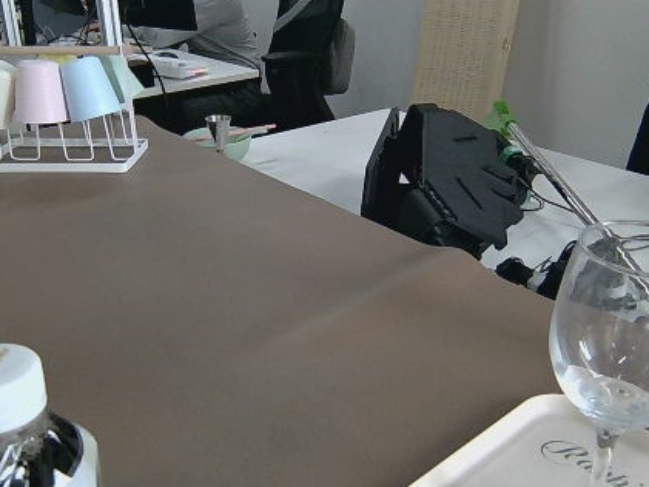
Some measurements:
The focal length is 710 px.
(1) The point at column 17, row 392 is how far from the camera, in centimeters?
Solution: 19.8 cm
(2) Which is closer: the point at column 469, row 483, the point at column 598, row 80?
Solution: the point at column 469, row 483
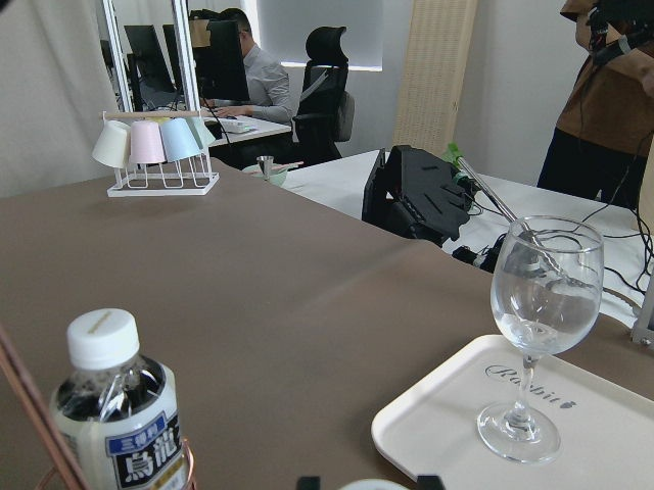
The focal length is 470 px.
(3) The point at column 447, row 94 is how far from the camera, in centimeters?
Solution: 260.7 cm
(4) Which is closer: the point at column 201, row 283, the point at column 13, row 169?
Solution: the point at column 201, row 283
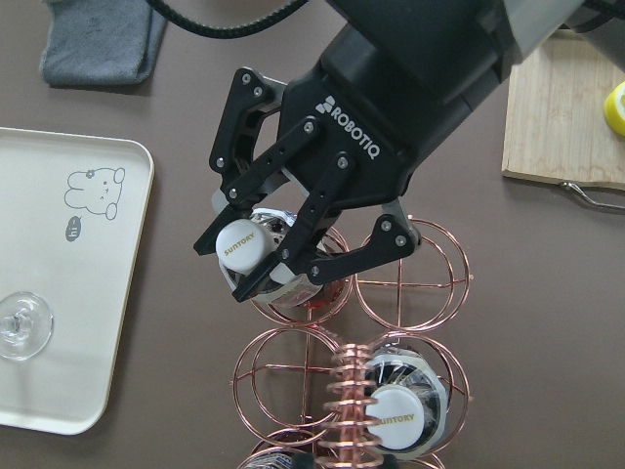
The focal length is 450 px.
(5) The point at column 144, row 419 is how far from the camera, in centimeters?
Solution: 45.0 cm
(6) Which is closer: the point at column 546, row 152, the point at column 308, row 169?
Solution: the point at column 308, row 169
